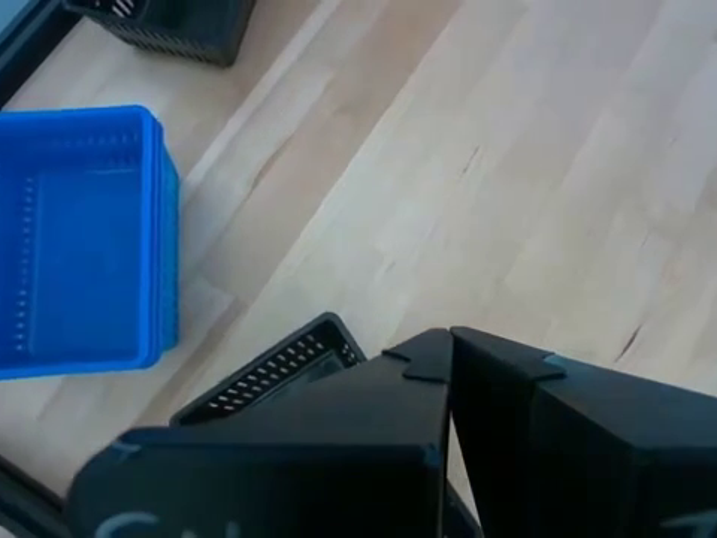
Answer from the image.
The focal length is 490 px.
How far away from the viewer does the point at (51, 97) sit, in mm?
371
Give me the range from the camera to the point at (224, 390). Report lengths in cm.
27.4
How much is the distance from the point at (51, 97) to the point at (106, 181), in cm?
8.6
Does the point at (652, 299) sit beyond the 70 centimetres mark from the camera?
no
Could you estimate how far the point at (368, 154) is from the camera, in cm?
36.2
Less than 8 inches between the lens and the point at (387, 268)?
no
